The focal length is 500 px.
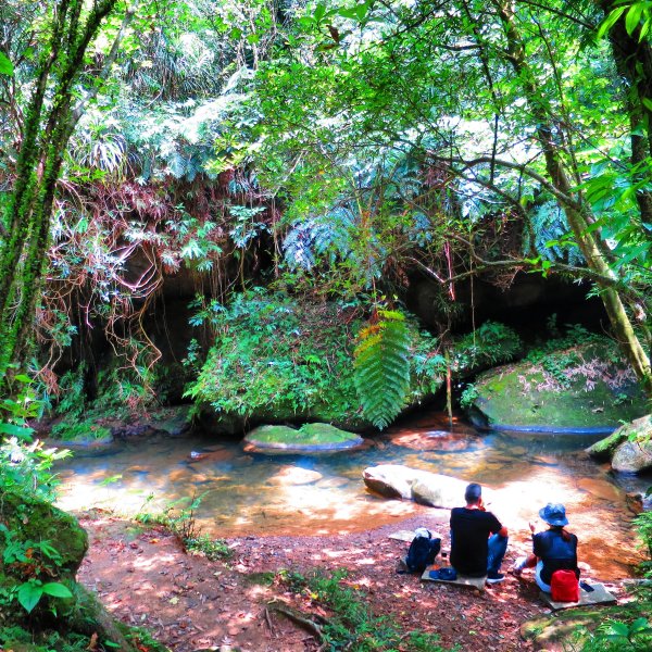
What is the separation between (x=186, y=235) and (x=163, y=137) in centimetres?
182

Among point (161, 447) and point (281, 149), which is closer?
point (281, 149)

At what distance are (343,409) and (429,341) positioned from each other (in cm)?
263

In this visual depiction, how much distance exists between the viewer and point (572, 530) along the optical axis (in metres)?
5.40

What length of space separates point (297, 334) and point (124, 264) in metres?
3.80

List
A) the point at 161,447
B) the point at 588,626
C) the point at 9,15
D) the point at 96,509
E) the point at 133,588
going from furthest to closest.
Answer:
the point at 161,447
the point at 96,509
the point at 9,15
the point at 133,588
the point at 588,626

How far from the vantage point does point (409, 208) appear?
3.60 m

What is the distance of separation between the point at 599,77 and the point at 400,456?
6.12 meters

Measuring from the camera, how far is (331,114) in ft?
10.9

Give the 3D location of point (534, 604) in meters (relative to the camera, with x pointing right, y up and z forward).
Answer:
(1.72, -2.30, 4.09)

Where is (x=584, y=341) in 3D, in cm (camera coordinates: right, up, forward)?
(570, -35, 1094)

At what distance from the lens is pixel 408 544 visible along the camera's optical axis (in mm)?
5160

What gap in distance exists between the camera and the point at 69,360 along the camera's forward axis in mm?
11016

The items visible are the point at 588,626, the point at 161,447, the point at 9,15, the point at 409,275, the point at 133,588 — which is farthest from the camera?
the point at 409,275

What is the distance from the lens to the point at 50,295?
9172 millimetres

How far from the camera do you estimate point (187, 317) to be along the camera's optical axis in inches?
455

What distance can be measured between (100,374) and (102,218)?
3709 millimetres

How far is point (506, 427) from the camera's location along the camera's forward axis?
31.3 feet

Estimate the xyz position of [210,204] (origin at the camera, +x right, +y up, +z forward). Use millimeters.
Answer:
(-2432, 2546, 10406)

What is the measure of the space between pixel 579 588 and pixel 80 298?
9.60 m

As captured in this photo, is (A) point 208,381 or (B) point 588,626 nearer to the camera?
(B) point 588,626

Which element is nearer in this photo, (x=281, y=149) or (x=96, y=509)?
(x=281, y=149)

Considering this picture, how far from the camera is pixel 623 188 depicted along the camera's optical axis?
145 cm
